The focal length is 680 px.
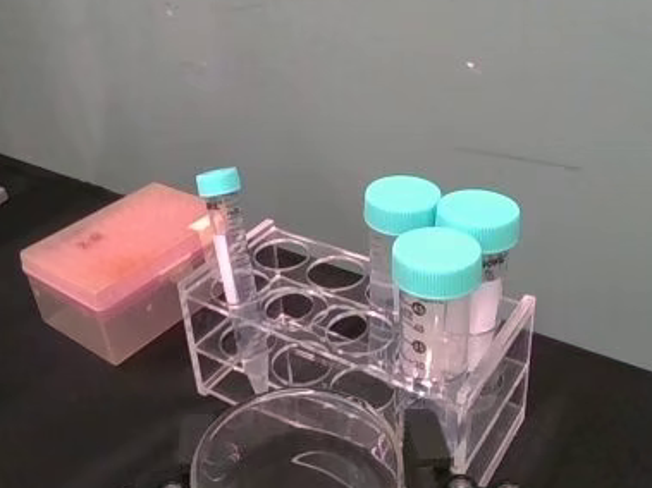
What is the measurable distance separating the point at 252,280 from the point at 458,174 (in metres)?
0.425

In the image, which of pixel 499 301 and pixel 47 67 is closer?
pixel 499 301

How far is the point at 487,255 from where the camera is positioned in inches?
10.97

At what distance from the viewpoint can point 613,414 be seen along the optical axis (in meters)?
0.352

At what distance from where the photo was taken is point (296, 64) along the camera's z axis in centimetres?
76.8

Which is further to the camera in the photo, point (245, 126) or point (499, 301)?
point (245, 126)

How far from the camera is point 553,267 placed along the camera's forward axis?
0.717 m

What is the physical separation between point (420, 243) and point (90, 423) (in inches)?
8.37

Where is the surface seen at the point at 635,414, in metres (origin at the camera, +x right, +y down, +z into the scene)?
(0.150, 0.083, 0.351)

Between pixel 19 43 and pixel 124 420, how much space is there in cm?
91.5

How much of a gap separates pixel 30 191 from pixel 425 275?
474mm

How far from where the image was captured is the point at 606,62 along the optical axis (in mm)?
586

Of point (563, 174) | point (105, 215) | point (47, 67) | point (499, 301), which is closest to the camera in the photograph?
point (499, 301)

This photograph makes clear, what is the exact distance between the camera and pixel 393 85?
2.335ft

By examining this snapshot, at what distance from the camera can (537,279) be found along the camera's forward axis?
0.735m

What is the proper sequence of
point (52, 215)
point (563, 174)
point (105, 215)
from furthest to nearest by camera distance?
point (563, 174) > point (52, 215) > point (105, 215)

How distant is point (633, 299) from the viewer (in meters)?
0.686

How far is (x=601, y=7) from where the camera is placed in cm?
56.7

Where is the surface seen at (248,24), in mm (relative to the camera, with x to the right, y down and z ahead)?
(-91, -259, 778)

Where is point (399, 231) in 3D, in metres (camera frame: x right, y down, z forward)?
(0.031, -0.006, 0.295)

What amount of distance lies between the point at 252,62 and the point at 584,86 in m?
0.381

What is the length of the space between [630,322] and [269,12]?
0.498 meters

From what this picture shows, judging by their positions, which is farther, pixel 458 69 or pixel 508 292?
pixel 508 292
